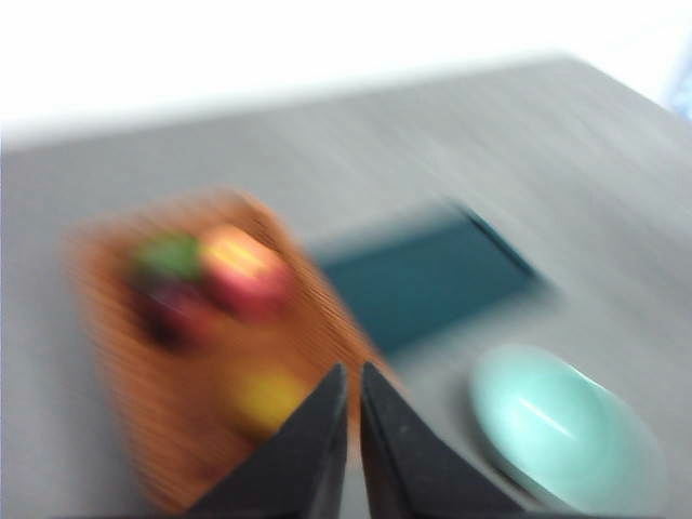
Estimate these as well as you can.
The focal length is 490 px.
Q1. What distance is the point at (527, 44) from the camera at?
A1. 1012 mm from the camera.

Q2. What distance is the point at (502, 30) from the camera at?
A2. 956 mm from the camera.

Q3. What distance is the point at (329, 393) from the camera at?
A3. 104 mm from the camera.

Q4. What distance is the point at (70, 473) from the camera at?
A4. 385 mm from the camera.

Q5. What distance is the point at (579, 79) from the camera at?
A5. 992 mm from the camera.

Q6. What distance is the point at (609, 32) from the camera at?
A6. 1099 mm from the camera.

